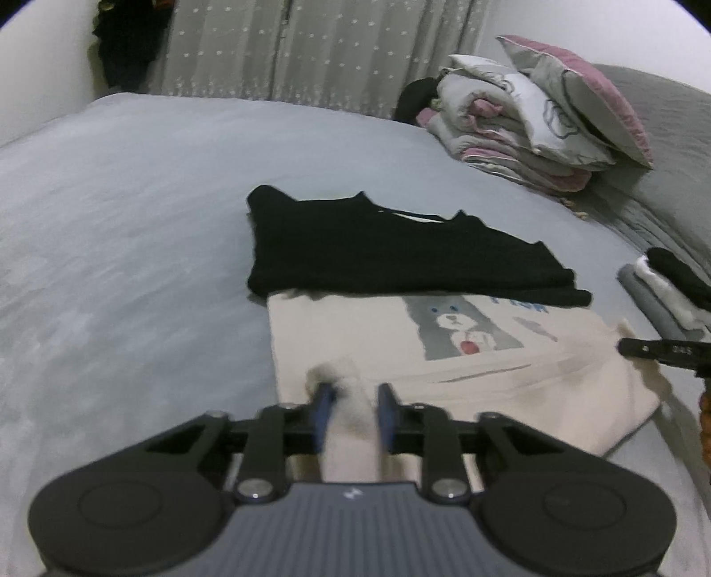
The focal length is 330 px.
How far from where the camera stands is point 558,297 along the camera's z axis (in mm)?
328

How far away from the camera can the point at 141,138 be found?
1.662 feet

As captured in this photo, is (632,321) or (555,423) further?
(632,321)

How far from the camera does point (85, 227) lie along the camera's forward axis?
247 millimetres

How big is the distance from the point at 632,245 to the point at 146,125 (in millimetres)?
1346

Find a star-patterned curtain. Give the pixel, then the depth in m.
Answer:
(310, 49), 1.717 m

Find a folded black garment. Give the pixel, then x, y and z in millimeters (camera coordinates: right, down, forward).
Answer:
[391, 248], at (35, -58, 301)

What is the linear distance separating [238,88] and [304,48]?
0.534 metres

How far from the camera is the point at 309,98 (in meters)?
1.958

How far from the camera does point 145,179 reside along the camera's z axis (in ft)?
1.160

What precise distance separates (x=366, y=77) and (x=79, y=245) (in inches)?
91.23

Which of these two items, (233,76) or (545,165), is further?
(233,76)

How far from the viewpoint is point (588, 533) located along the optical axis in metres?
0.037

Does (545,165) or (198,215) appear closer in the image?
(198,215)

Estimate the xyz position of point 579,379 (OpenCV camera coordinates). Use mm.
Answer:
(179, 55, 215)

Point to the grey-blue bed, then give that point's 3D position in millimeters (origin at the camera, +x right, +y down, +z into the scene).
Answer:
[133, 222], at (-220, -88, 270)

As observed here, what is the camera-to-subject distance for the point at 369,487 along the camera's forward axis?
6.0 centimetres

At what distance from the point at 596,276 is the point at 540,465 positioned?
54.8 cm

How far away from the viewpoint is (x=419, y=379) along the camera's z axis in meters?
0.193

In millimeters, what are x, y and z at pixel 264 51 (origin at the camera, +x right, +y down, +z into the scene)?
(-609, -1766, 1682)
